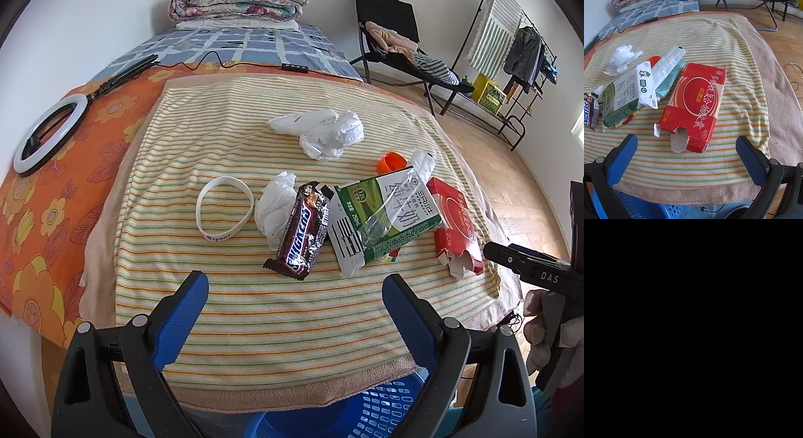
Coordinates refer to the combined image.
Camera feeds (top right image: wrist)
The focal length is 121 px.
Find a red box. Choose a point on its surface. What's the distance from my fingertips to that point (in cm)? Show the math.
Where the fingertips would meet: at (686, 133), depth ≈ 12.9 cm
Red box: at (694, 105), depth ≈ 18.1 cm
Ahead = object depth - fingertip depth = 18.1 - 12.9 = 5.2 cm
Right of the fingertips ≈ 1.3 cm
Down from the fingertips ≈ -2.9 cm
Straight-line distance = √(ahead² + right² + down²) = √(5.2² + 1.3² + (-2.9)²) = 6.1 cm
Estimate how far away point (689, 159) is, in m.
0.165
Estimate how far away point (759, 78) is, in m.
0.208
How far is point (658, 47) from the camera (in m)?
0.305
